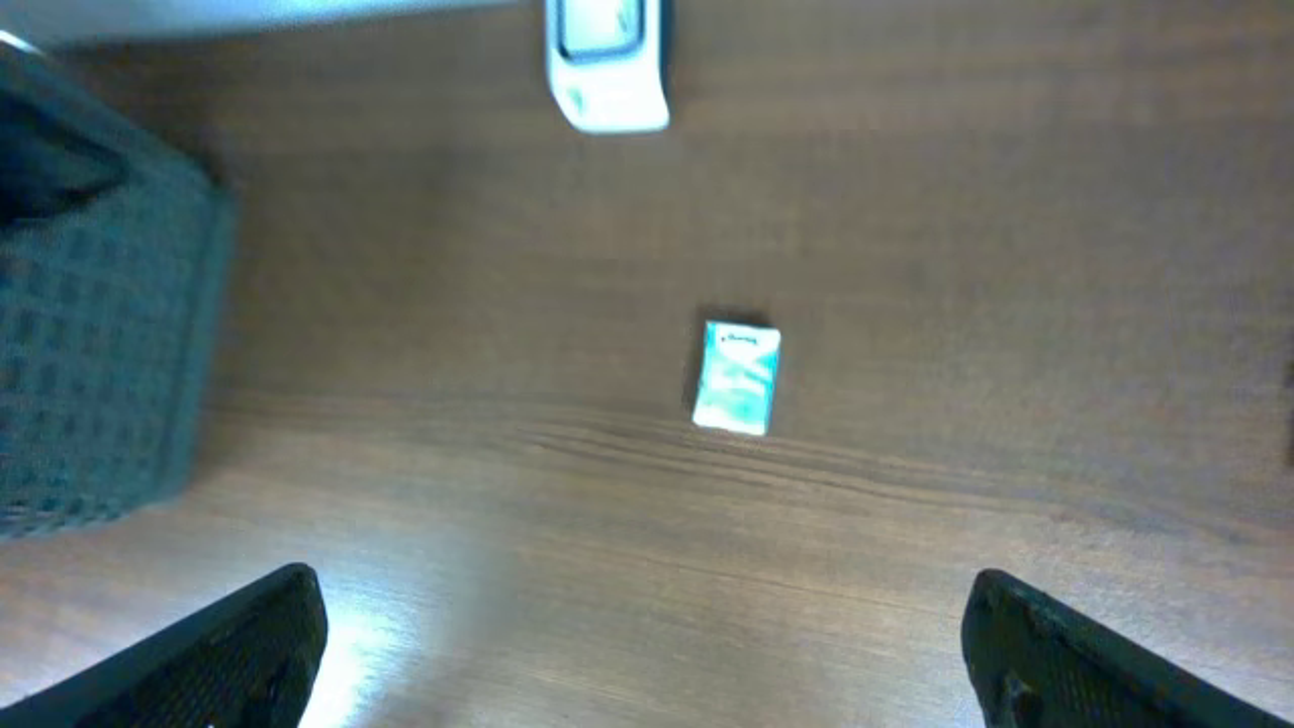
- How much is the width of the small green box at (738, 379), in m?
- 0.056 meters
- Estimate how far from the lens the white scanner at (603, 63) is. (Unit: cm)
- 50.2 centimeters
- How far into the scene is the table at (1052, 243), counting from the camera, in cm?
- 45.0 centimeters
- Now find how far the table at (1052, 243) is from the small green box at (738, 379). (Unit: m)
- 0.235 meters
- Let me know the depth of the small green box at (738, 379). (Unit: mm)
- 468 millimeters
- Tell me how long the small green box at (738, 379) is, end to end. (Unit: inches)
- 3.1 inches
